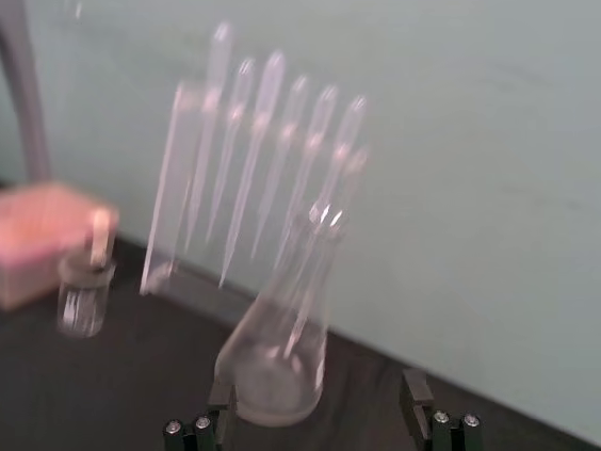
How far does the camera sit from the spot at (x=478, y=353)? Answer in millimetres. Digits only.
662
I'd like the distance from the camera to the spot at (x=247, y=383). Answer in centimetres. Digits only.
31.7
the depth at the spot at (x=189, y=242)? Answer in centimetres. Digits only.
42.2
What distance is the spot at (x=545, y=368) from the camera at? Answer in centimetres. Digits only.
64.0
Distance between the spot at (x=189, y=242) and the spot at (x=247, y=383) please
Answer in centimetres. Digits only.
16.4
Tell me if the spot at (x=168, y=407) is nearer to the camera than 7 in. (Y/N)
N
